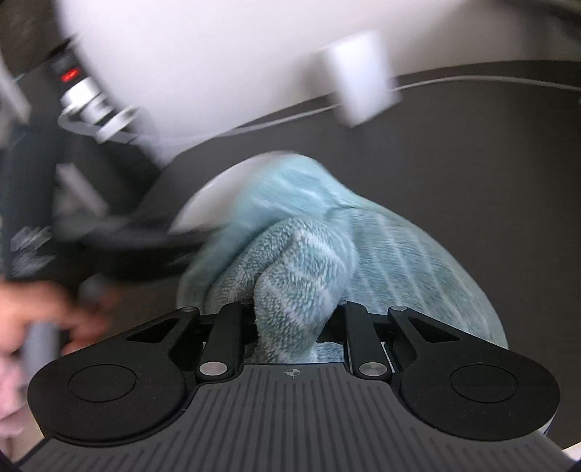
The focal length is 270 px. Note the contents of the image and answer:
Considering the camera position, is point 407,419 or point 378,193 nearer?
point 407,419

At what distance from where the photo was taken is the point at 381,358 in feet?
0.221

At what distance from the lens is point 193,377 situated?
60mm

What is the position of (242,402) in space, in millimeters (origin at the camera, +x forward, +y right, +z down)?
(51, -12, 35)

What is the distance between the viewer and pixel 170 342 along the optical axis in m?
0.071

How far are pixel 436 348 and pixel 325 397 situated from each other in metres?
0.038

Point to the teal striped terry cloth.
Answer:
(326, 254)

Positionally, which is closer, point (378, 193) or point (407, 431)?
point (407, 431)

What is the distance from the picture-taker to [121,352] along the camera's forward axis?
6.1cm

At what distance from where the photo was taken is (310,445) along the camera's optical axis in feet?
0.128

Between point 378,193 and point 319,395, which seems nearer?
point 319,395

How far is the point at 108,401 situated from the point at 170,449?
0.021 meters

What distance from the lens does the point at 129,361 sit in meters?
0.058

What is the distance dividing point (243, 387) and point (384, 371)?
0.035m

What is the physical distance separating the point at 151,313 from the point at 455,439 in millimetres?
265

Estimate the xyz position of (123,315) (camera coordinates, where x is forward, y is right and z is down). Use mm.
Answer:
(254, -197, 85)

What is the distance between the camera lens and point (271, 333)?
93mm

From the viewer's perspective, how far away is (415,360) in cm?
6.4
